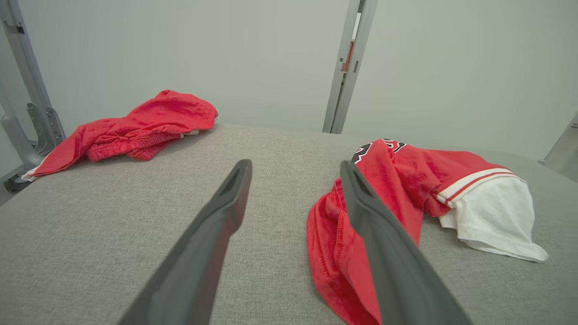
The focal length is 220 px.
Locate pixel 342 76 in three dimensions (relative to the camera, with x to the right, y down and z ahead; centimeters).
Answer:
(17.9, -26.3, 73.3)

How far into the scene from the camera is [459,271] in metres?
0.228

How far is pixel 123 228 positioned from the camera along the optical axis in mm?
227

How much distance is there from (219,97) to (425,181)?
675mm

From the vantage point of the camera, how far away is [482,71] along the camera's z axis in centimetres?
73.7

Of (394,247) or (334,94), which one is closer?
(394,247)

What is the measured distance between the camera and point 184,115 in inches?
15.94

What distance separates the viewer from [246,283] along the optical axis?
0.197 meters

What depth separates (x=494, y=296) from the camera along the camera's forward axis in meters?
0.210

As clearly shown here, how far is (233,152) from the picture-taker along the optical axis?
0.370 m

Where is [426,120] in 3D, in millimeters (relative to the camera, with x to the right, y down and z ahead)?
(520, -129, 824)

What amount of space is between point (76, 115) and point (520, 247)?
3.901 ft

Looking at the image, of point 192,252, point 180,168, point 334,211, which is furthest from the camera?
point 180,168

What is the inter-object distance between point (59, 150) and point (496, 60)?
1.175m

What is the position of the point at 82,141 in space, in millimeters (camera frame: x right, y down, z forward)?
(-289, -19, 299)

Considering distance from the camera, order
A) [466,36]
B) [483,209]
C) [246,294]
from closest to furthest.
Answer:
[246,294] → [483,209] → [466,36]

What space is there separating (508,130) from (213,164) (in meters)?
1.140

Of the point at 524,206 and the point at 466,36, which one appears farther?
the point at 466,36

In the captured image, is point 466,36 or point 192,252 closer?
point 192,252

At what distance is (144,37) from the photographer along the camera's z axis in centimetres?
65.0

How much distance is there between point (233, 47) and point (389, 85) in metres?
0.531

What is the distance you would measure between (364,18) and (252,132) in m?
0.509

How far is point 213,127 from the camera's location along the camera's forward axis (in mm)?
468
